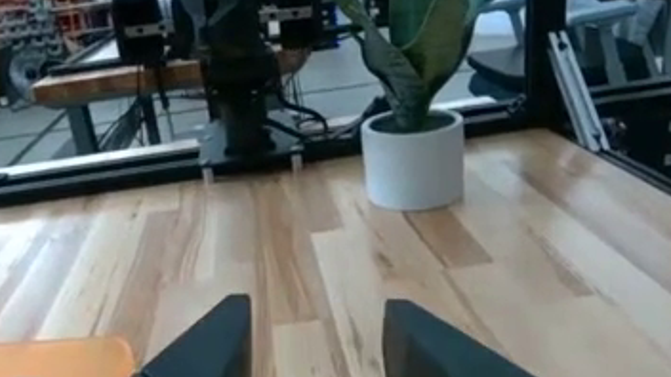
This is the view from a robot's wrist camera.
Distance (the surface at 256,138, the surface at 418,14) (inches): 11.3
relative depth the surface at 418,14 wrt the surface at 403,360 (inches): 18.0
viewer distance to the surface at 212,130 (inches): 33.3
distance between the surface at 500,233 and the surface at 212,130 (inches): 17.6
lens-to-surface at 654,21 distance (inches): 77.4
